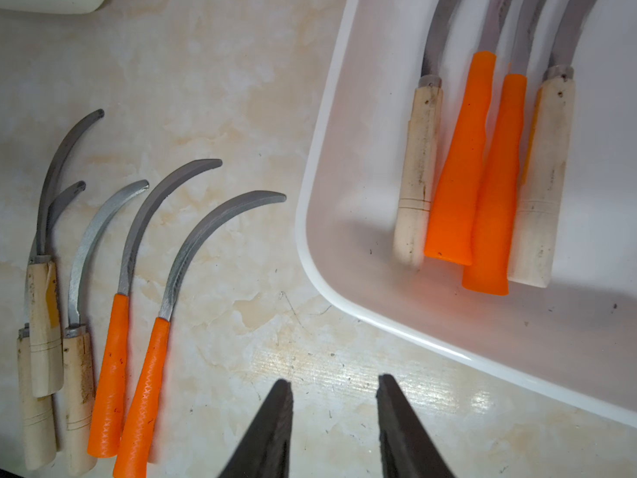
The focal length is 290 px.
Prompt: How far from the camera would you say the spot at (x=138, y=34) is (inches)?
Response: approximately 12.0 in

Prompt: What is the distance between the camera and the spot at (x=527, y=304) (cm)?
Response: approximately 20.7 cm

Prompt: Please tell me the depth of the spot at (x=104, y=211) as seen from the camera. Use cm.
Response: approximately 31.7 cm

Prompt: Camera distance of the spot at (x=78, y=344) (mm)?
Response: approximately 318 mm

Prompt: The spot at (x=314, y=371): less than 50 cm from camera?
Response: yes

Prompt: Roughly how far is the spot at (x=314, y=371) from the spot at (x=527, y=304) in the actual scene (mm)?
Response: approximately 177 mm

